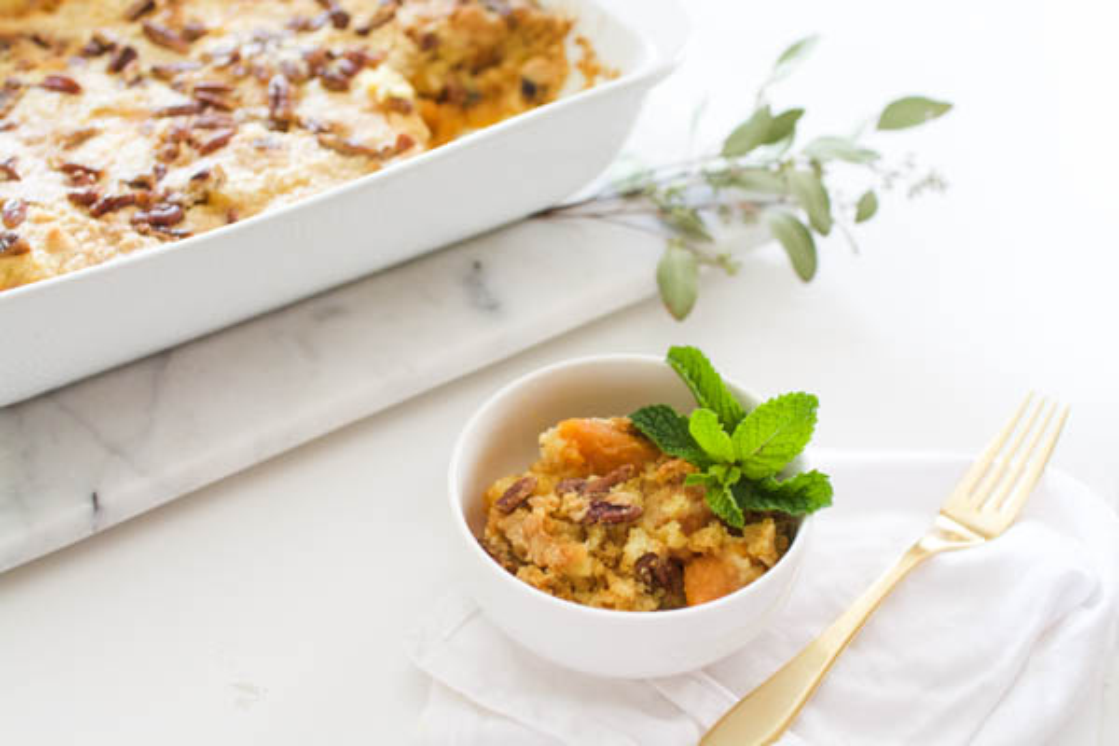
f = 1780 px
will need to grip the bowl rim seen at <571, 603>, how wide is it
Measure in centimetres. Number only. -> 10.0
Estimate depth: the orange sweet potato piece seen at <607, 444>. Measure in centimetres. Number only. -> 57.6
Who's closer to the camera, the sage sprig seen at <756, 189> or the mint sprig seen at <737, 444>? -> mint sprig
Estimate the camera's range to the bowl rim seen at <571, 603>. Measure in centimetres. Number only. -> 52.4
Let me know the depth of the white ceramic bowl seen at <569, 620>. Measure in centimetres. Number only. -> 52.4
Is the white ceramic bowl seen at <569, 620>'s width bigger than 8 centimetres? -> yes
